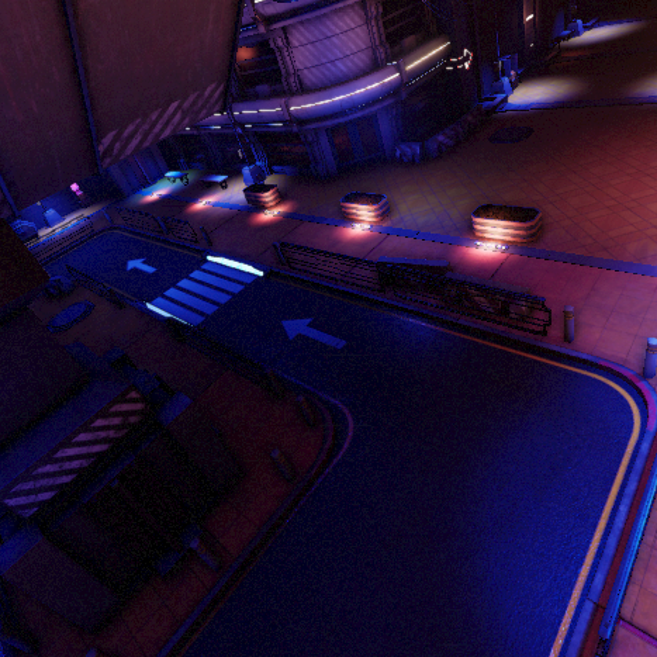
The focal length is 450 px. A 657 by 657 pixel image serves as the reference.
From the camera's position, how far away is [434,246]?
16.3 meters

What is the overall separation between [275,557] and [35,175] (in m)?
8.37

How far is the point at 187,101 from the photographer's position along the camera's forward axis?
7.85 meters

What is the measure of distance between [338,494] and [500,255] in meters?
9.32

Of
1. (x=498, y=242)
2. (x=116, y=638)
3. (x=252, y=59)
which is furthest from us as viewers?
(x=252, y=59)

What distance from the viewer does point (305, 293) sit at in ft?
55.2

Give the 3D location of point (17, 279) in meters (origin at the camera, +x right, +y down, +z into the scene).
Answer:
(-4.95, -0.82, 7.24)

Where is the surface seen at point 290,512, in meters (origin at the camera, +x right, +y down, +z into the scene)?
(-0.82, 4.02, 10.49)

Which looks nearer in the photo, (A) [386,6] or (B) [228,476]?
(B) [228,476]

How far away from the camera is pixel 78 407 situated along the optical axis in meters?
8.78

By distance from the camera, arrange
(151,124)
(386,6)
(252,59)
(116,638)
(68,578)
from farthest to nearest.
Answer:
1. (252,59)
2. (386,6)
3. (116,638)
4. (68,578)
5. (151,124)

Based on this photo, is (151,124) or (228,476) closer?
(151,124)

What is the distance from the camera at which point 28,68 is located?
5184mm

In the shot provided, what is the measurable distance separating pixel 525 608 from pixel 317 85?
2141cm

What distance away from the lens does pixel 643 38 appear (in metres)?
27.3

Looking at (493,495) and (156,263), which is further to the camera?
(156,263)

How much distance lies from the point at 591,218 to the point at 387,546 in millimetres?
12423

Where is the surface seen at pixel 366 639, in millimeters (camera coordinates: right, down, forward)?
(671, 5284, 8333)

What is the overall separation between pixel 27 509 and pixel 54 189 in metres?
5.66

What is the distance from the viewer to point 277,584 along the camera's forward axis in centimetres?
946

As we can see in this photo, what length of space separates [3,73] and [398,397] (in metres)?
10.1

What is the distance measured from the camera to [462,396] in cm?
1138

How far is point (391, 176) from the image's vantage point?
72.5 ft
